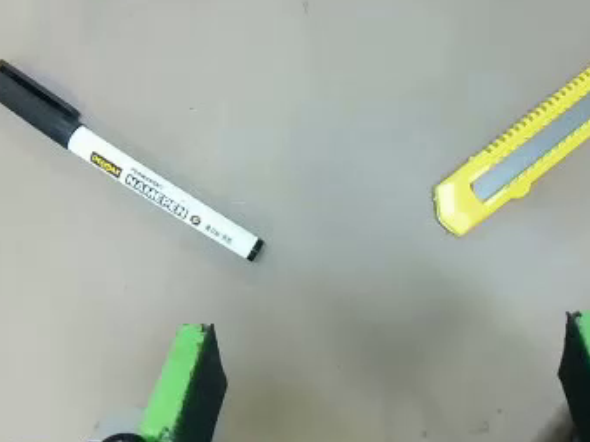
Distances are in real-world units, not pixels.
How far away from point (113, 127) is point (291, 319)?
107 mm

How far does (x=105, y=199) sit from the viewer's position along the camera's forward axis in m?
0.25

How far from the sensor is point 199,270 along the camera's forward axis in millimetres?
250

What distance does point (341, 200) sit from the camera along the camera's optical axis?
0.25 m

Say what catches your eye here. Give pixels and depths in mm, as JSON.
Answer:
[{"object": "marker", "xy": [122, 164], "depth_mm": 242}, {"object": "yellow utility knife", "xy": [561, 131], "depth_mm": 254}]

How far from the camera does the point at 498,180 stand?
253 mm

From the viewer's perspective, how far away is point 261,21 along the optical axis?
254 mm

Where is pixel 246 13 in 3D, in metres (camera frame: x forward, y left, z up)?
(0.254, 0.022, 0.087)

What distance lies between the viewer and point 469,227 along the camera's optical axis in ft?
0.82

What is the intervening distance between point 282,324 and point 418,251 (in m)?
0.06

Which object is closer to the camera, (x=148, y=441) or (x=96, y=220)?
(x=148, y=441)

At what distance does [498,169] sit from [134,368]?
0.17m

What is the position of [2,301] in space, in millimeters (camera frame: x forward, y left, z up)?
(248, 125, -36)

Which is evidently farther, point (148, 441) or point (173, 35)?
point (173, 35)

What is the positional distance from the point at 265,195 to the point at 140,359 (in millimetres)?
85

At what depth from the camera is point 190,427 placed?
0.12 m

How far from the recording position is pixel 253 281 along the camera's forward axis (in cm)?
25.0
